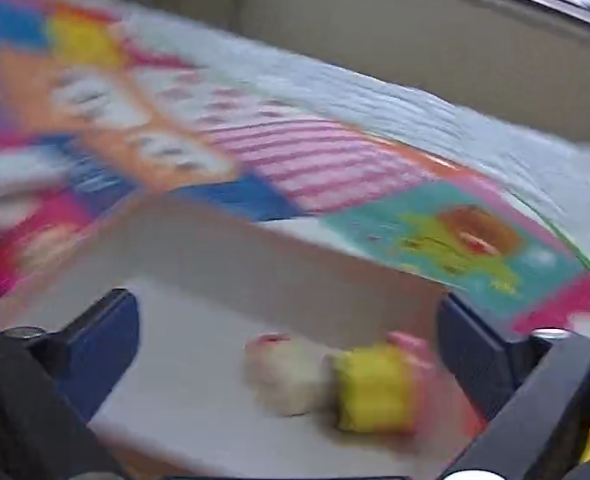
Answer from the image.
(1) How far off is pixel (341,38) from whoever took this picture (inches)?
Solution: Roughly 81.4 in from the viewpoint.
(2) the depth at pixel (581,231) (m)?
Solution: Estimated at 0.721 m.
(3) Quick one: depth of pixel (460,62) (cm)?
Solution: About 202.8 cm from the camera.
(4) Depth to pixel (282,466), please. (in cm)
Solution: Around 28.2 cm.
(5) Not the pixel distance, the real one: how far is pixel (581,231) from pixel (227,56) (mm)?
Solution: Roughly 687 mm in a straight line.
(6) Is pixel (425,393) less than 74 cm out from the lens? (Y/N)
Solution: Y
